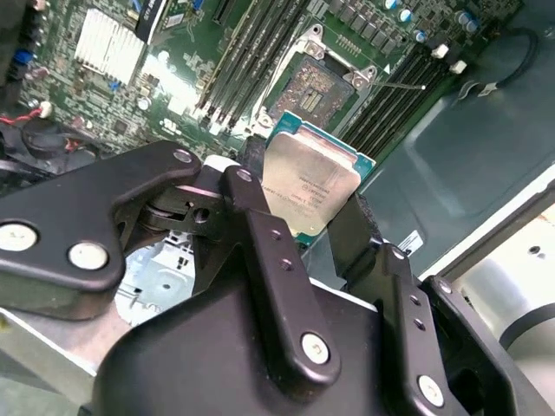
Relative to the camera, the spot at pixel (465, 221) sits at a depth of 21 cm.
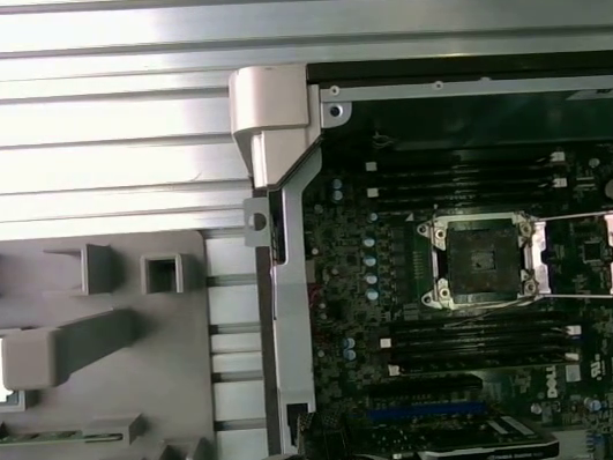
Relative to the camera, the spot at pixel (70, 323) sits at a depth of 27 cm.
